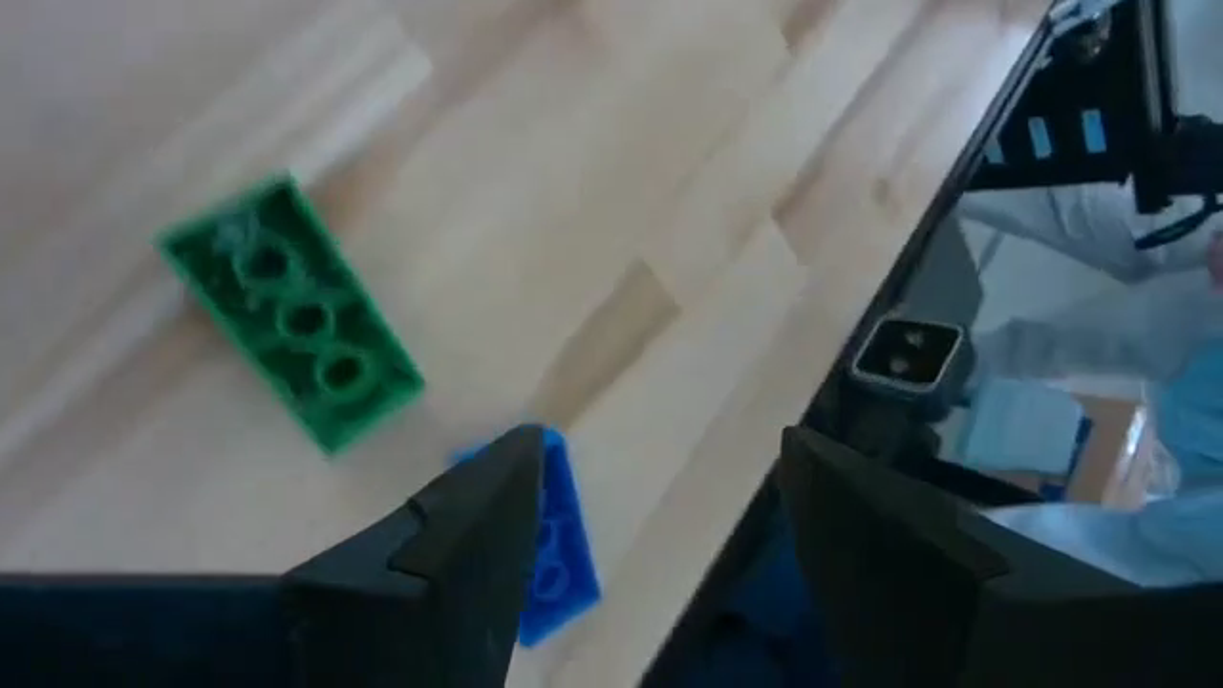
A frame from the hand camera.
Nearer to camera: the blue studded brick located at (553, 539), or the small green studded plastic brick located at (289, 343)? The small green studded plastic brick.
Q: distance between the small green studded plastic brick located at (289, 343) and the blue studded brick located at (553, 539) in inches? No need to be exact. Roughly 4 inches.
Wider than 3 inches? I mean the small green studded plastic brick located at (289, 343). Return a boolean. False
